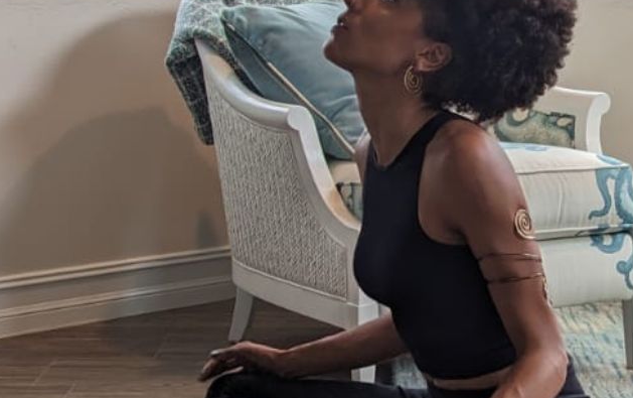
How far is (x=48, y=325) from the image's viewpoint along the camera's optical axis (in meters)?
3.62

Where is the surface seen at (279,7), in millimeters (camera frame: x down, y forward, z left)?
(-419, 3167, 81)

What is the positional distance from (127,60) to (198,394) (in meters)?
1.16

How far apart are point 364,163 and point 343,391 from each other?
0.38m

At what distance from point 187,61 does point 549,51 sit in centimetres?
148

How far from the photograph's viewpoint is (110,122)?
148 inches

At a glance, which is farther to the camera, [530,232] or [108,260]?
[108,260]

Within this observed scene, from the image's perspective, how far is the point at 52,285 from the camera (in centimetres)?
364

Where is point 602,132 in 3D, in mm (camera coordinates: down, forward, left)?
(-188, 4032, -809)

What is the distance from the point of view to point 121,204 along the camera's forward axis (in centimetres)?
381

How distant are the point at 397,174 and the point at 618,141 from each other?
2124 millimetres

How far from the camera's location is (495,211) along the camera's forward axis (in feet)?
6.22

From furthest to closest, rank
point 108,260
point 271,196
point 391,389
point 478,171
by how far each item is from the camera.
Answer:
1. point 108,260
2. point 271,196
3. point 391,389
4. point 478,171

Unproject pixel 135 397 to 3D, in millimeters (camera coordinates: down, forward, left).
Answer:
(400, 2906, 365)

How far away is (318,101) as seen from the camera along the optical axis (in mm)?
3049

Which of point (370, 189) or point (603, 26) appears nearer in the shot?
point (370, 189)

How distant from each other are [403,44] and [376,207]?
241 mm

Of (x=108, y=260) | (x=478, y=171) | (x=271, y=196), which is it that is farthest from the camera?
(x=108, y=260)

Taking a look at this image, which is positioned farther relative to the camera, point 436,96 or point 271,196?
point 271,196

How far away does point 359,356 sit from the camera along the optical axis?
229 cm

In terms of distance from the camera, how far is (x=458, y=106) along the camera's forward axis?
204 cm

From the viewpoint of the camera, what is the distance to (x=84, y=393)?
2941mm

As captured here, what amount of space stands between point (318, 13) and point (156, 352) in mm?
862
